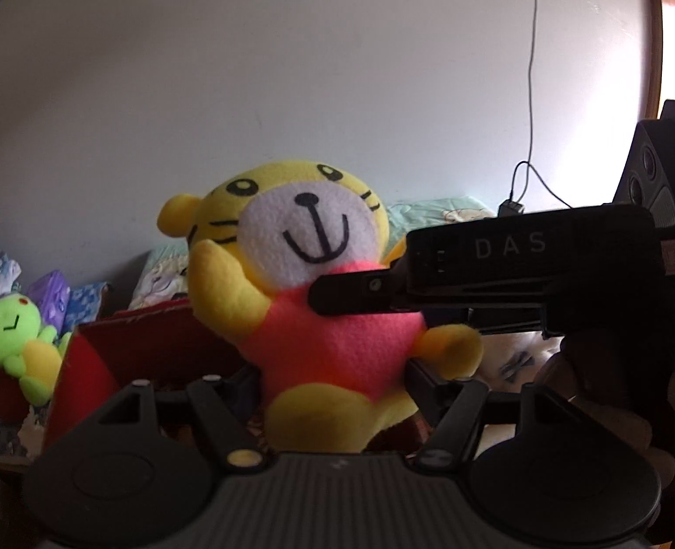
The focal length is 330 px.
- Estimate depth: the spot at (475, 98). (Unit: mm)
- 605 mm
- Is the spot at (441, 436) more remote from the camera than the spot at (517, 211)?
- Nope
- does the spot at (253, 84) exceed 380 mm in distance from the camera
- Yep
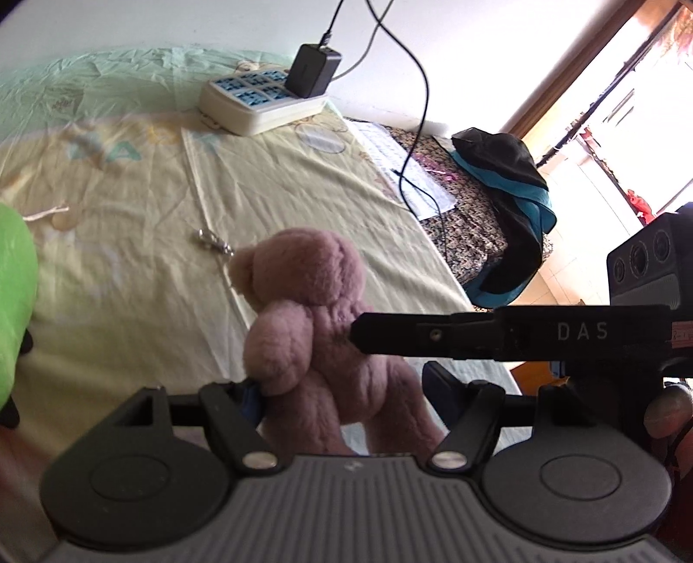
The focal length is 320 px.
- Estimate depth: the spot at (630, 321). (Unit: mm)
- 78 mm
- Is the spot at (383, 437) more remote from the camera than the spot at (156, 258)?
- Nope
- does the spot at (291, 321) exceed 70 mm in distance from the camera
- Yep
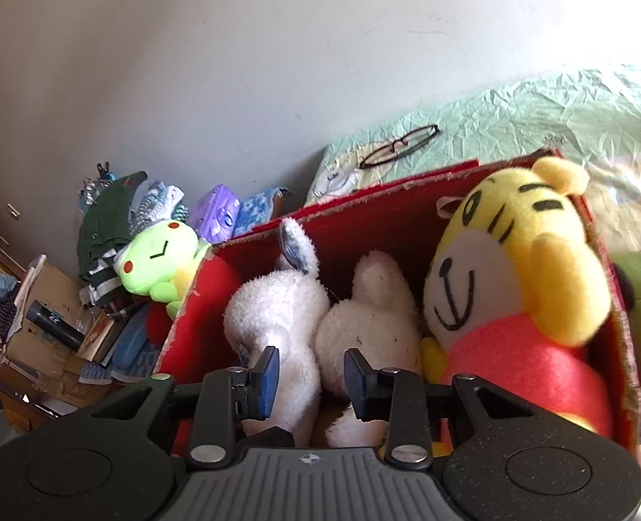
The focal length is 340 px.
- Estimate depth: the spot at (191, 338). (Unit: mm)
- 263 mm
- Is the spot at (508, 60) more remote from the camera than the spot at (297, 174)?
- Nope
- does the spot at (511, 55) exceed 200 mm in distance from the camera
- Yep
